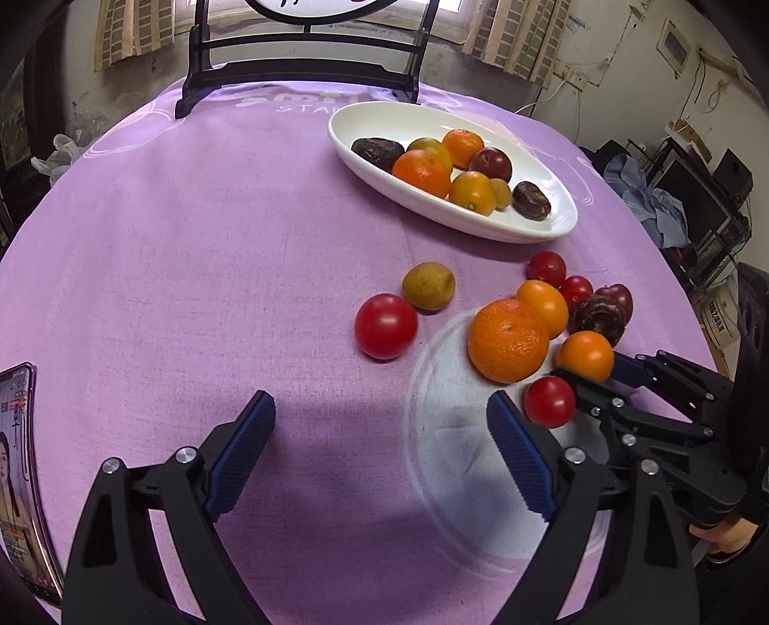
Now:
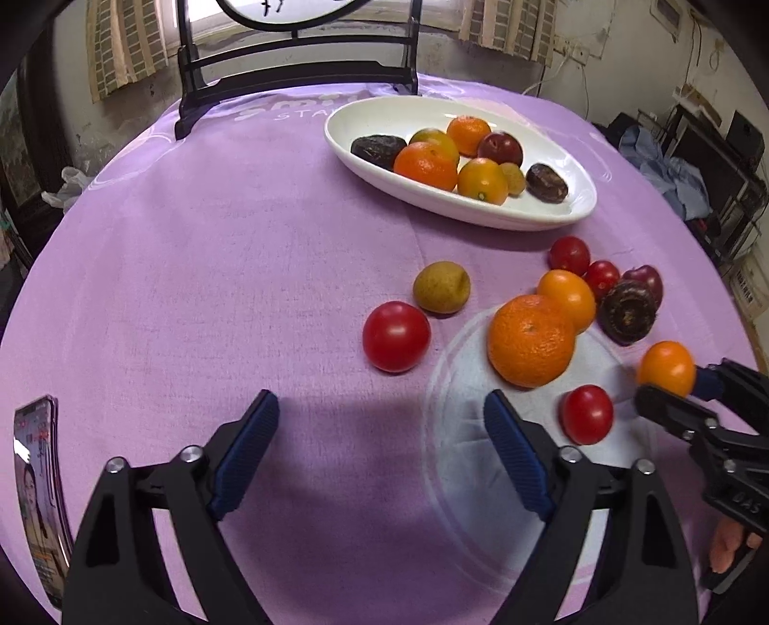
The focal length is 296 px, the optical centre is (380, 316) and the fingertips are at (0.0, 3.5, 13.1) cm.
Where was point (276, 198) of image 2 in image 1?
[274, 188]
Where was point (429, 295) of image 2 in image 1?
[418, 292]
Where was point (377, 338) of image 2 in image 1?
[369, 327]
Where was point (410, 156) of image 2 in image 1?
[409, 161]
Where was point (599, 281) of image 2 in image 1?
[573, 295]
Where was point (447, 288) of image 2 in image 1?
[435, 286]
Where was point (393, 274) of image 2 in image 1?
[384, 271]
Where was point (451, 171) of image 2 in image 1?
[445, 180]
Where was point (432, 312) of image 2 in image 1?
[419, 308]
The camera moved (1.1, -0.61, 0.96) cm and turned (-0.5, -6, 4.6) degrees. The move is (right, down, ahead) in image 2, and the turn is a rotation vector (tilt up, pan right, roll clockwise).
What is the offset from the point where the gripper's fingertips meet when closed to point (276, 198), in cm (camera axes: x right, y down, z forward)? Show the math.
Same point in image 1: (274, 188)
Lens distortion: too large to triangulate
Depth by eye ≈ 20.0 cm
Right of the camera ≈ -7.8 cm
Down from the camera ≈ -8.9 cm
From the fingertips = (right, down, depth) - fingertips = (-7.8, -8.9, 20.0) - (0.0, 3.5, 13.1) = (-7.8, -12.4, 6.9) cm
If I closed now, would that point be between the fingertips? no
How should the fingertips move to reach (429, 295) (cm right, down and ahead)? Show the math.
Same point in image 1: (418, 292)
Lens distortion: small
With the camera's turn undone = (418, 292) rotated by (0.5, 6, -4.6) degrees = (448, 285)
Parallax in x = 448 - 429 = 19 px
Pixels from centre = 448 - 380 = 68 px
Depth = (focal length × move right - pixels from centre × move ahead) / parallax = (296 × 1.1 - 68 × 0.96) / 19 = (325.6 - 65.28) / 19 = 260.32 / 19 = 13.7 cm
Right of the camera = (x - centre x) × depth / focal length = (429 - 380) × 13.7 / 296 = 2.3 cm
Down from the camera = (y - centre y) × depth / focal length = (295 - 316) × 13.7 / 296 = -1.0 cm
From the fingertips = (right, down, depth) - fingertips = (2.3, -1.0, 13.7) - (0.0, 3.5, 13.1) = (2.3, -4.5, 0.6) cm
If I closed now, would that point be between the fingertips? no
